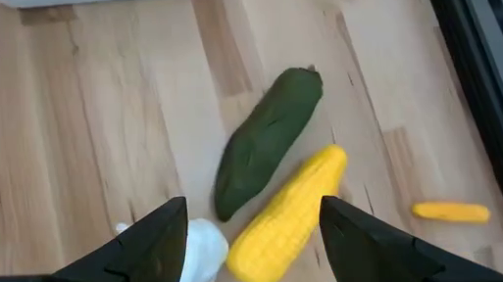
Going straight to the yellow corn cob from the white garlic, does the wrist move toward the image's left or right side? right
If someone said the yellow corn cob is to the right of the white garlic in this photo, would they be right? yes
